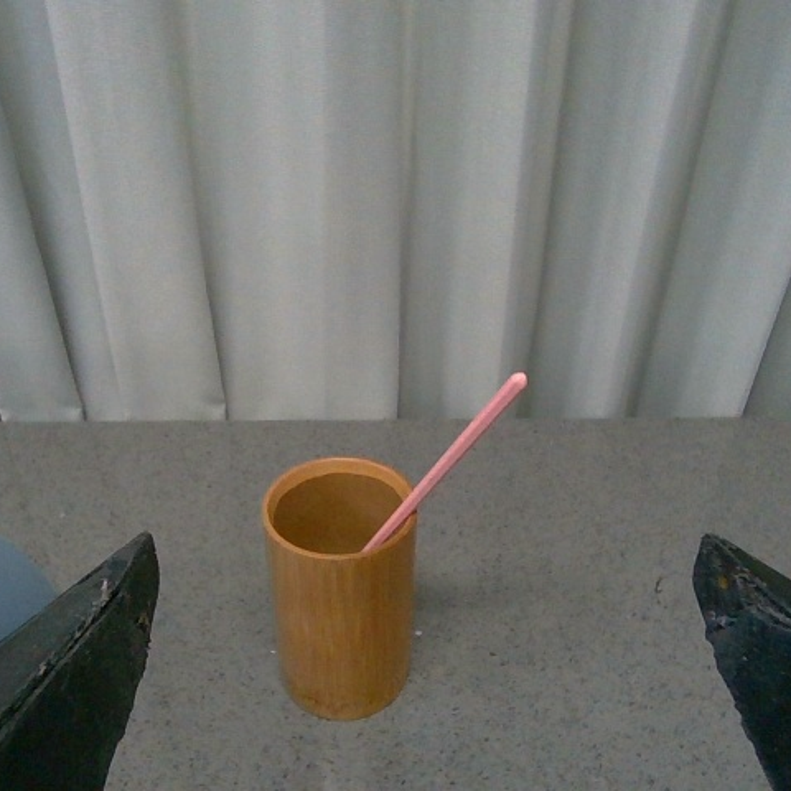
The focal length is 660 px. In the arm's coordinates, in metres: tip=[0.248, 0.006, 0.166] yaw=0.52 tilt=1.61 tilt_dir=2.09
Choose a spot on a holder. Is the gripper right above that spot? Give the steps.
Holder: at (340, 610)
Spot straight below the gripper: below the image
Offset right in the image ≈ -0.023 m
Offset up in the image ≈ 0.163 m
Image right, in the arm's axes = (cos(yaw), sin(yaw)) = (cos(0.52), sin(0.52)) = (0.868, 0.497)
Image up, in the arm's axes = (-sin(yaw), cos(yaw)) = (-0.497, 0.868)
Move = offset right × image right + offset up × image up = -0.023 × (0.868, 0.497) + 0.163 × (-0.497, 0.868) = (-0.101, 0.130) m
Goal = tip + move = (0.248, 0.006) + (-0.101, 0.130) = (0.147, 0.136) m
Distance to move = √((-0.101)² + 0.130²) = 0.165 m
Lined up (within 0.02 m)? 0.165 ≥ 0.02, so no
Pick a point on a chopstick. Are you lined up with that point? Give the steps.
Chopstick: at (454, 455)
Spot straight below the gripper: below the image
Offset right in the image ≈ 0.033 m
Offset up in the image ≈ 0.183 m
Image right, in the arm's axes = (cos(yaw), sin(yaw)) = (cos(0.52), sin(0.52)) = (0.868, 0.497)
Image up, in the arm's axes = (-sin(yaw), cos(yaw)) = (-0.497, 0.868)
Move = offset right × image right + offset up × image up = 0.033 × (0.868, 0.497) + 0.183 × (-0.497, 0.868) = (-0.062, 0.175) m
Goal = tip + move = (0.248, 0.006) + (-0.062, 0.175) = (0.186, 0.181) m
Distance to move = √((-0.062)² + 0.175²) = 0.186 m
Lined up (within 0.02 m)? 0.186 ≥ 0.02, so no
